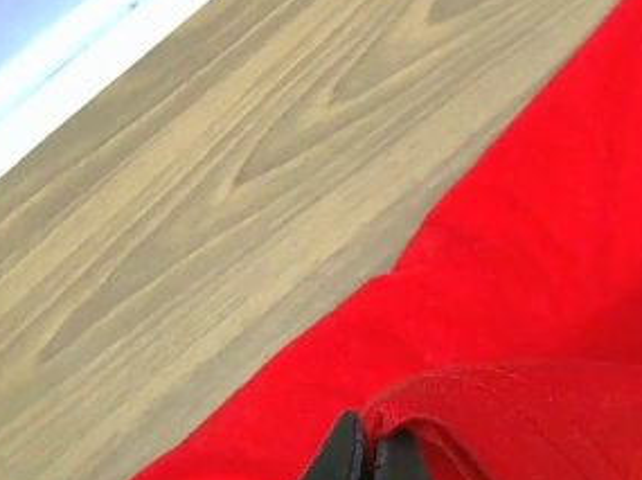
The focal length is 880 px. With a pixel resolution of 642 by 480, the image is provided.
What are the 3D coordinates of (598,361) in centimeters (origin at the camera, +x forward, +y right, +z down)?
(25.5, 8.3, 3.6)

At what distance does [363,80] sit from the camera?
0.32m

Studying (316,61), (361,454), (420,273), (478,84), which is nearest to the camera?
(361,454)

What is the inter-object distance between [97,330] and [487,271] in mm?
146

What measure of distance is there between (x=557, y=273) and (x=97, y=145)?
0.18m

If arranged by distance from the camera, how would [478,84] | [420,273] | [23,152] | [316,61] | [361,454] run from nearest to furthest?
[361,454], [420,273], [478,84], [316,61], [23,152]

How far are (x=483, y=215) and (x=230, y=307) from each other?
0.314ft

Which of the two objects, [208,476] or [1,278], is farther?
[1,278]

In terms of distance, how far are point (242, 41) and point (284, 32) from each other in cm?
1.7

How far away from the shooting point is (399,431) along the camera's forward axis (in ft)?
0.44

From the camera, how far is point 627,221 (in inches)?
10.88

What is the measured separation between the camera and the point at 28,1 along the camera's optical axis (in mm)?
347

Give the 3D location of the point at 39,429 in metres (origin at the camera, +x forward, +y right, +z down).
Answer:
(0.330, -0.103, 0.070)

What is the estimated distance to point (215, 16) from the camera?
34.6 cm

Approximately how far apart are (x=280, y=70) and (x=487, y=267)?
0.359 ft

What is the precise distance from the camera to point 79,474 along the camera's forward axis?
12.66 inches

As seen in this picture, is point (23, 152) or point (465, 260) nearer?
point (465, 260)

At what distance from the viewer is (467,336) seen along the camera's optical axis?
279 millimetres

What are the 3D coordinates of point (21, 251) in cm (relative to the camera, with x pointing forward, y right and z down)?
(34.9, -11.3, 0.5)

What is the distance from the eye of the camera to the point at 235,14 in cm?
34.3

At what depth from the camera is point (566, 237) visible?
280mm

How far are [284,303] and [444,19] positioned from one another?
11.5cm

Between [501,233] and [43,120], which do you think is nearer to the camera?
[501,233]
